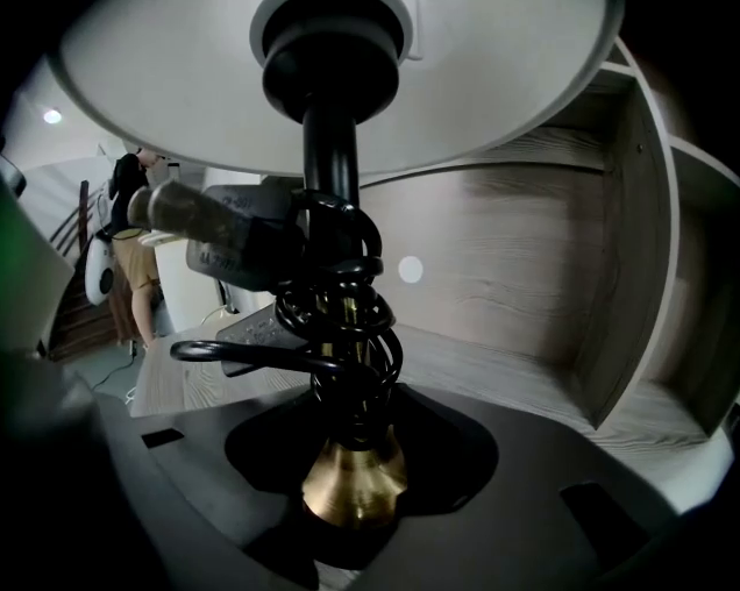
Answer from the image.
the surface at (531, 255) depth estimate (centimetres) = 19.2
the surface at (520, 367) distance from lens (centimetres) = 19.7
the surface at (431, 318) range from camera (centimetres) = 31.6
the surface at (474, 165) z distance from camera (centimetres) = 20.6
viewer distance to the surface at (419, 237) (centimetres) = 29.4
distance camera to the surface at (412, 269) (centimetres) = 31.8
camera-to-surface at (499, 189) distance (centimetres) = 19.5
